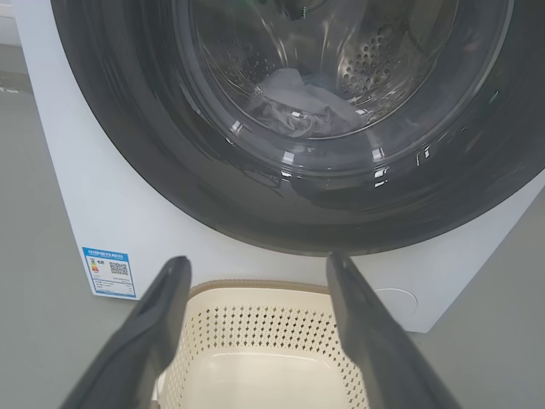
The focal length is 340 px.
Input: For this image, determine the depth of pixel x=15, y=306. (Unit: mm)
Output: 512 millimeters
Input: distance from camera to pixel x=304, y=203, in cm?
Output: 36.4 centimeters
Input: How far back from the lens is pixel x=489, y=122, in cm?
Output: 30.9 centimeters
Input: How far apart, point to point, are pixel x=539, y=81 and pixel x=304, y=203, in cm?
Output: 22.8 centimeters
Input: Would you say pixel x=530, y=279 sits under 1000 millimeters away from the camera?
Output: yes
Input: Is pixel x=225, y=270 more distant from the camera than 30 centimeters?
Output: yes
